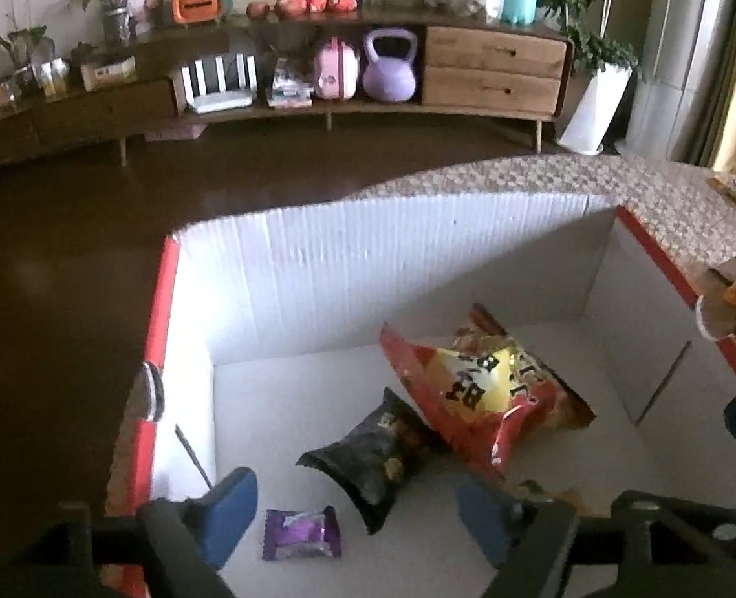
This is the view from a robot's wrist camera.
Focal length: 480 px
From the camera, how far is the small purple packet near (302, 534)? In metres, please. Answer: I'd estimate 0.220 m.
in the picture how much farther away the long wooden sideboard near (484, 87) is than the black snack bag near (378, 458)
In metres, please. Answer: The long wooden sideboard near (484, 87) is 1.308 m farther back.
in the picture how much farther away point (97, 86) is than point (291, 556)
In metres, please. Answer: 1.194 m more distance.
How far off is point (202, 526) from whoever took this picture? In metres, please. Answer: Looks like 0.100 m.
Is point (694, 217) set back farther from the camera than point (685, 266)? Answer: Yep
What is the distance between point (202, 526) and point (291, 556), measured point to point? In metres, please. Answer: My estimate is 0.141 m.
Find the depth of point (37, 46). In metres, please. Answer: 1.469 m or so.
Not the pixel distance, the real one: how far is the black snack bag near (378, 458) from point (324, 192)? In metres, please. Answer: Roughly 1.290 m.
